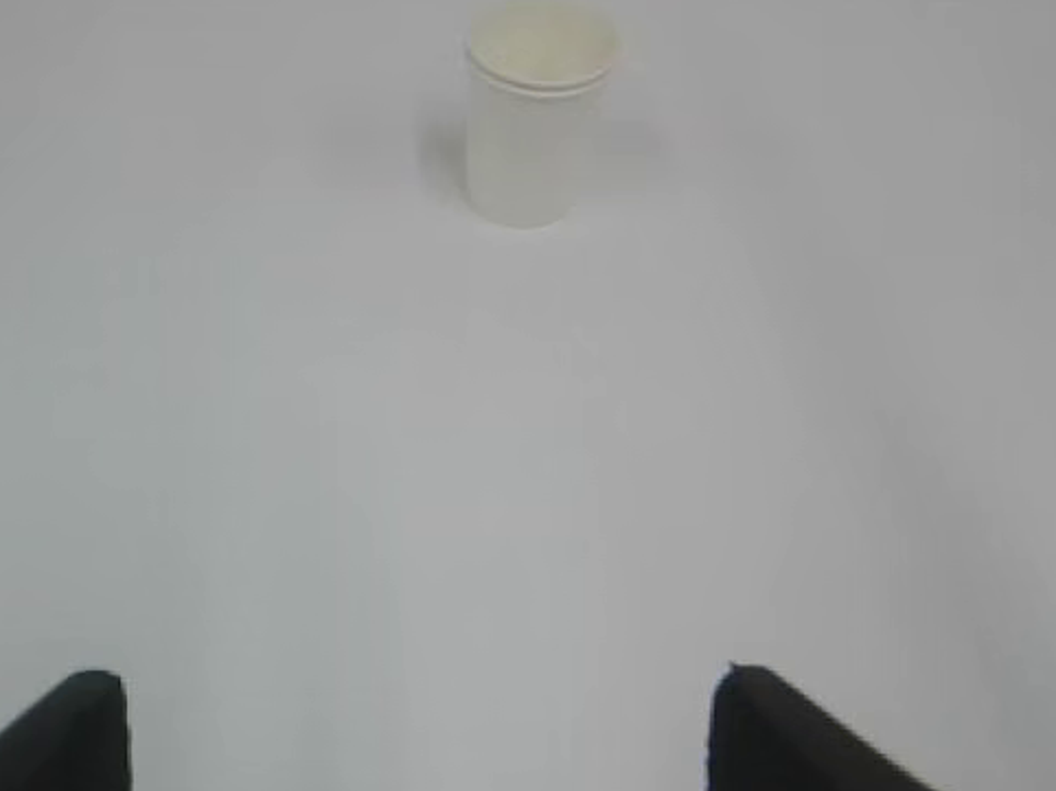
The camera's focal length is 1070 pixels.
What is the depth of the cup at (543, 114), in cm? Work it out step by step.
Actual size ≈ 5.8 cm
Opposite edges: (470, 92), (589, 128)
Size in pixels = √((589 - 470)² + (128 - 92)²) = 124 px
Distance = focal length · actual size / size in pixels = 1070 · 5.8 / 124 = 50.0 cm
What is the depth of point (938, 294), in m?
0.530
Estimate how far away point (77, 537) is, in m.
0.420
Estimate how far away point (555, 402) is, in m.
0.476
